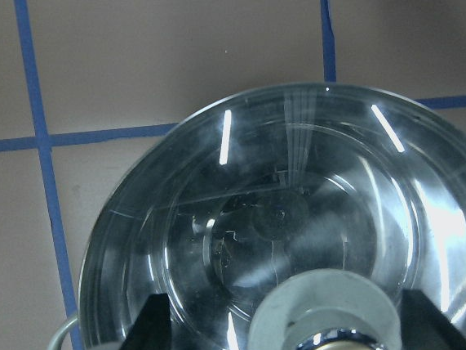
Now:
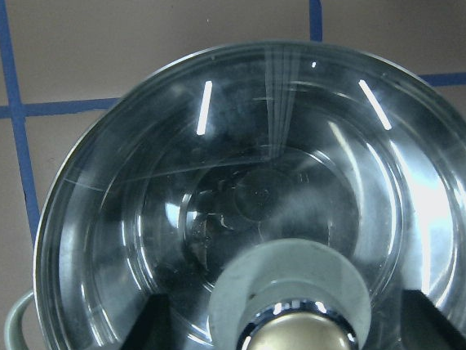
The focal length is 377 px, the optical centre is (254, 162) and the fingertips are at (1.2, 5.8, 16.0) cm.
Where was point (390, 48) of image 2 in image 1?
[399, 74]
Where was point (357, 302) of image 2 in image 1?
[389, 327]
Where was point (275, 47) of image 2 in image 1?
[293, 89]
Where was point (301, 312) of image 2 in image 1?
[340, 341]
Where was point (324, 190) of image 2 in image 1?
[342, 212]
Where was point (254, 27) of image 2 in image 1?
[270, 57]
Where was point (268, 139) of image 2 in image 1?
[287, 165]
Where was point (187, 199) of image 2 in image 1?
[211, 224]
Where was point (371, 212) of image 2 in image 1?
[388, 231]
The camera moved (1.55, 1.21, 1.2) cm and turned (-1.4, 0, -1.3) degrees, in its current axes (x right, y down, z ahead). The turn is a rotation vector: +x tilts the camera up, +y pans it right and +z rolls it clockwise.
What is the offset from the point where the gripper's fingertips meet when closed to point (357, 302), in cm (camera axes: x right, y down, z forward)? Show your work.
In image 1: (389, 327)
Lens distortion: small
Without the rotation = (389, 327) rotated by (1.4, 0, 1.3) degrees = (384, 319)
Shift in x = 384 - 357 = 27 px
Pixels from centre = 384 - 254 = 130 px
Depth = (focal length × move right - pixels from centre × move ahead) / shift = (377 × 1.55 - 130 × 1.2) / 27 = (584.35 - 156) / 27 = 428.35 / 27 = 15.9 cm
Right of the camera = (x - centre x) × depth / focal length = (357 - 254) × 15.9 / 377 = 4.3 cm
Down from the camera = (y - centre y) × depth / focal length = (302 - 162) × 15.9 / 377 = 5.9 cm
Offset = (right, down, depth) - fingertips = (4.3, 5.9, 15.9) - (1.2, 5.8, 16.0) = (3.1, 0.1, -0.1) cm
Is that point where the fingertips would close? maybe
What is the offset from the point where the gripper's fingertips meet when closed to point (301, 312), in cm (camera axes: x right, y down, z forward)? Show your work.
In image 1: (340, 341)
Lens distortion: small
Without the rotation = (340, 341) rotated by (1.4, 0, 1.3) degrees = (335, 332)
Shift in x = 335 - 301 = 34 px
Pixels from centre = 335 - 254 = 81 px
Depth = (focal length × move right - pixels from centre × move ahead) / shift = (377 × 1.55 - 81 × 1.2) / 34 = (584.35 - 97.2) / 34 = 487.15 / 34 = 14.3 cm
Right of the camera = (x - centre x) × depth / focal length = (301 - 254) × 14.3 / 377 = 1.8 cm
Down from the camera = (y - centre y) × depth / focal length = (312 - 162) × 14.3 / 377 = 5.7 cm
Offset = (right, down, depth) - fingertips = (1.8, 5.7, 14.3) - (1.2, 5.8, 16.0) = (0.6, -0.1, -1.7) cm
Is that point where the fingertips would close? yes
